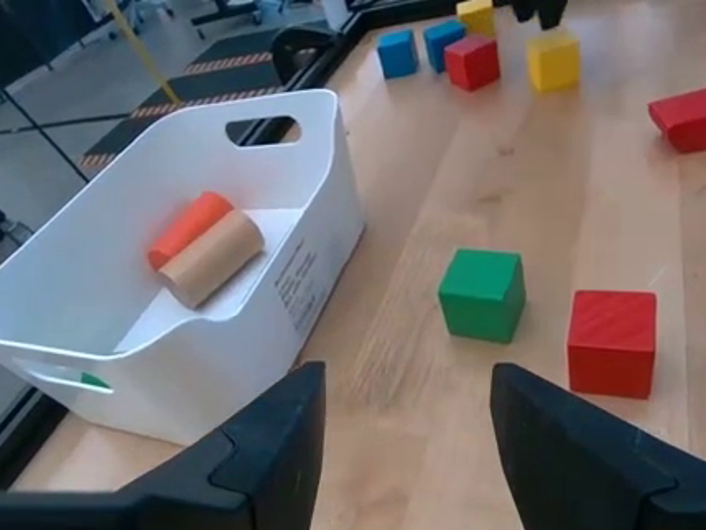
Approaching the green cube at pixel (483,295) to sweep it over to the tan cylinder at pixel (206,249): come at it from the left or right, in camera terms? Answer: right
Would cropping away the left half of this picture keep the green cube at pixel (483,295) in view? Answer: yes
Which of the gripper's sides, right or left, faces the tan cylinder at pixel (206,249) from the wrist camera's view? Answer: left
